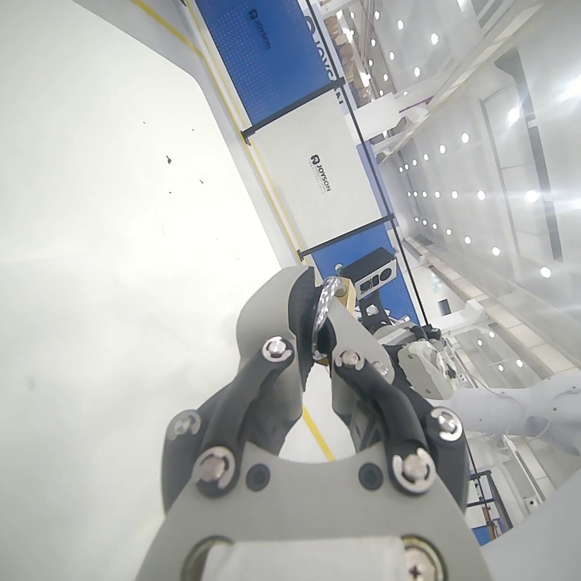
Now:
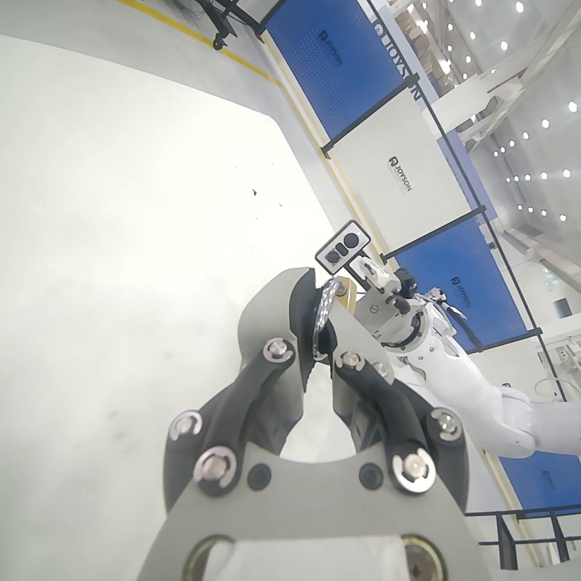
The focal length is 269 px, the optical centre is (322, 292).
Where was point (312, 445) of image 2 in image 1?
hidden
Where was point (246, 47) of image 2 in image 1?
[165, 4]
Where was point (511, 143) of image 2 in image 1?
[414, 162]
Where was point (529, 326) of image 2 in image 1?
[422, 322]
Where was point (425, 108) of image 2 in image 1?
[348, 113]
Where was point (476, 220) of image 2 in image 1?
[385, 225]
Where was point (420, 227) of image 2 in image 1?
[336, 227]
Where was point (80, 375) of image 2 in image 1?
out of view
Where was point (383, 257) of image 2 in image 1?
[300, 253]
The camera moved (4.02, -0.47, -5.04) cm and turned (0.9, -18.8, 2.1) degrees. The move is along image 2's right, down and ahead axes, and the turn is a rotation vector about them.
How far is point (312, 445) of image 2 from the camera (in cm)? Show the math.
Match in image 1: hidden, so can't triangulate
Estimated depth ~ 37.5 cm
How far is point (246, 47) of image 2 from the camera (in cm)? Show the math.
Match in image 1: (165, 4)
Lens distortion: too large to triangulate
Estimated depth ~ 246.9 cm
